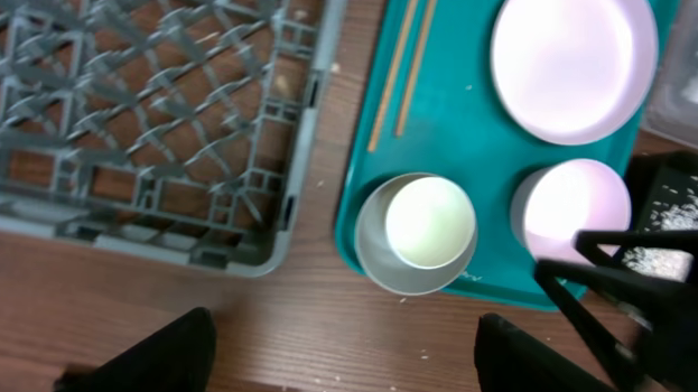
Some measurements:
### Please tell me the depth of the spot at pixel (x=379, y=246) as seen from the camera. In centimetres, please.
36.6 cm

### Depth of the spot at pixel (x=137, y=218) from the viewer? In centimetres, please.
34.4 cm

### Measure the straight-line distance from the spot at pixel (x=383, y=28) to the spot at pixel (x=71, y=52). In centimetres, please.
28.6 cm

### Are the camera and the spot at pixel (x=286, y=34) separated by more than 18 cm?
yep

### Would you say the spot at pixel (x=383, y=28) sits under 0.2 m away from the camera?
nope

